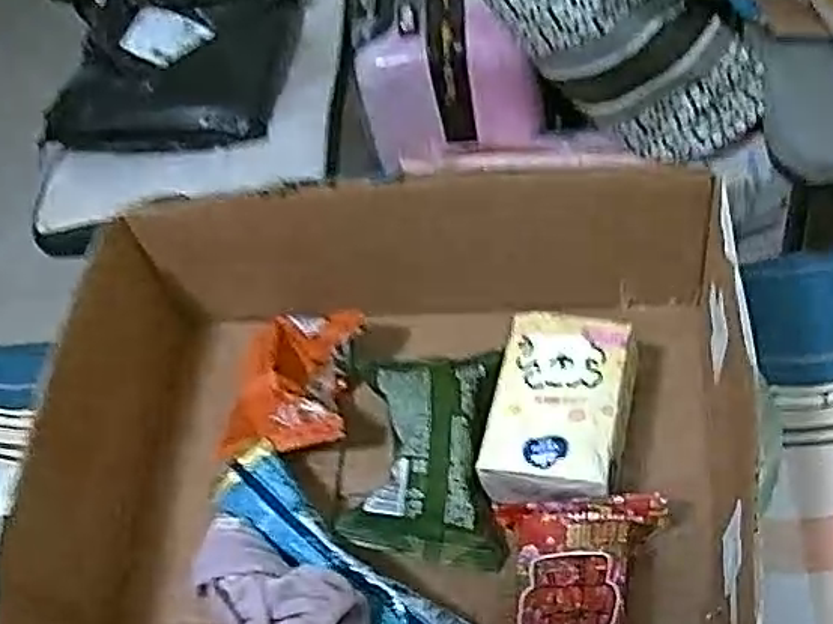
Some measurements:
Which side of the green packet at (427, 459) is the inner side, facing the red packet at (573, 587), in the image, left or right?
right
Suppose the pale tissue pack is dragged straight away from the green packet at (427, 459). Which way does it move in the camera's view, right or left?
right
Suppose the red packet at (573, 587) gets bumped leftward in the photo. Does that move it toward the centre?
yes
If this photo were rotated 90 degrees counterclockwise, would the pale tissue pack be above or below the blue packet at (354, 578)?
above
